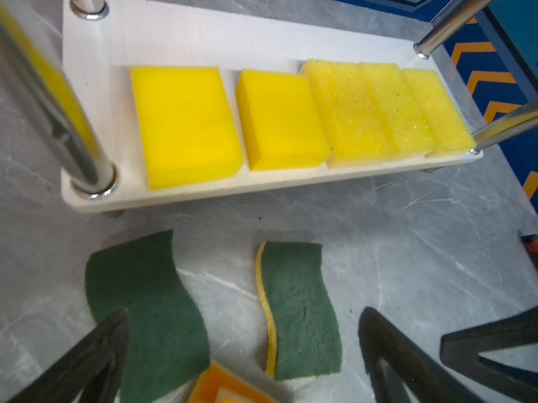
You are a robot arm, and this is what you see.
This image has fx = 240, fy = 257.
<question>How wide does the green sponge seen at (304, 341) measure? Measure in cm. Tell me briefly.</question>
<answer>It's about 6.7 centimetres across.</answer>
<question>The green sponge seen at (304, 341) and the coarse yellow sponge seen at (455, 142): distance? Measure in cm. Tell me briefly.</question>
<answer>The distance is about 28.2 centimetres.</answer>
